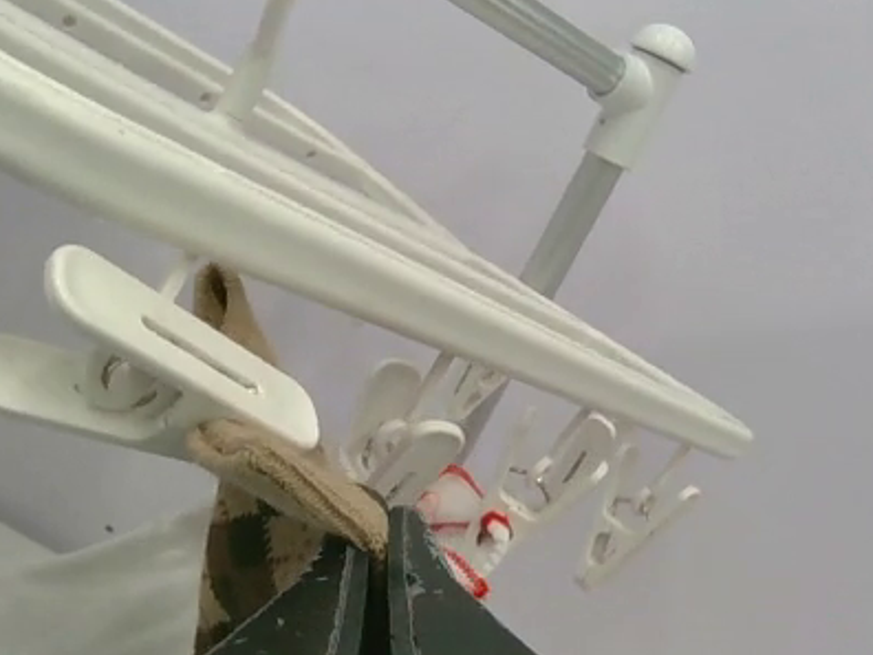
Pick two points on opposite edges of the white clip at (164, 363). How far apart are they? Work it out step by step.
Actual span ≈ 2.3 cm
Edges: (117, 444), (192, 317)
Span in the image = √((192 - 117)² + (444 - 317)²) = 147 px
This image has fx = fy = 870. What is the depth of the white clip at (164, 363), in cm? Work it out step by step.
Distance from the camera = focal length × actual span / span in the image = 870 × 2.3 / 147 = 13.6 cm
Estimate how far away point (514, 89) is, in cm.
55.2
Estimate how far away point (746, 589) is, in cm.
62.3
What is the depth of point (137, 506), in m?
0.686
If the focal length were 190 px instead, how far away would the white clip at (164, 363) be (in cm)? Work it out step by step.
Distance from the camera = focal length × actual span / span in the image = 190 × 2.3 / 147 = 3.0 cm
